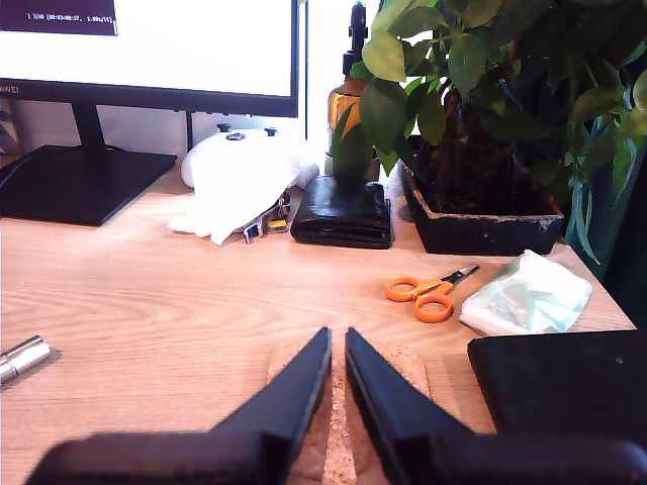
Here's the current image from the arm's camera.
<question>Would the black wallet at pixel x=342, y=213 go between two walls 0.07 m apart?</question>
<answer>Nope.</answer>
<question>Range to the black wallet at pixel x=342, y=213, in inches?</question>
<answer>I'd estimate 16.7 in.</answer>
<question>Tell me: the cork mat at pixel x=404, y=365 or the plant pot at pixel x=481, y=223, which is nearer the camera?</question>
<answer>The cork mat is closer.</answer>
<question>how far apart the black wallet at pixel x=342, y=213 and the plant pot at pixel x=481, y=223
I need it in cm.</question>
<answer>They're about 12.3 cm apart.</answer>
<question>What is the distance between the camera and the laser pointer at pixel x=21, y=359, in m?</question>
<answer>The depth is 0.282 m.</answer>
